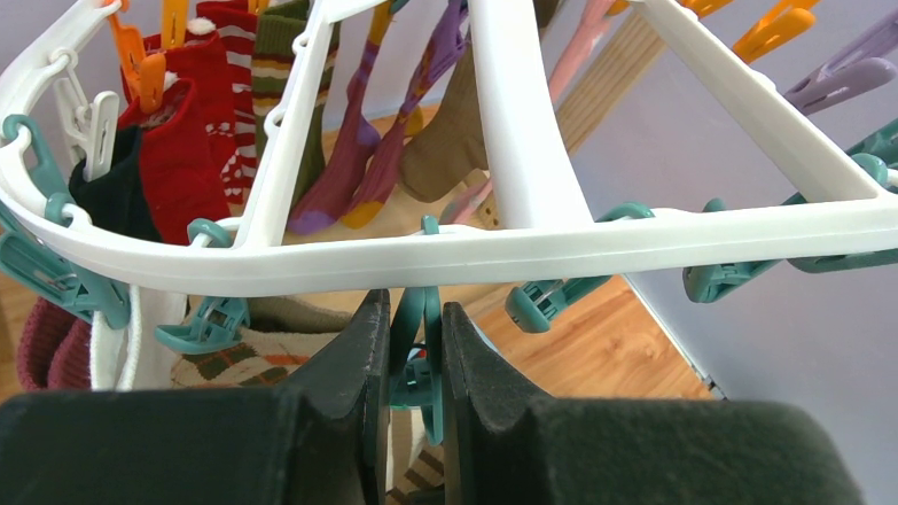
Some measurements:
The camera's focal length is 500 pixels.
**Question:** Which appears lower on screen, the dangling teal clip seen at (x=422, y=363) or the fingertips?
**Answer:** the dangling teal clip seen at (x=422, y=363)

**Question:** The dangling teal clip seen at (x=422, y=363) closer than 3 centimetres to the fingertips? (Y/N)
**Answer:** Y

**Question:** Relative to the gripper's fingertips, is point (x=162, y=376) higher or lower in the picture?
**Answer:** lower

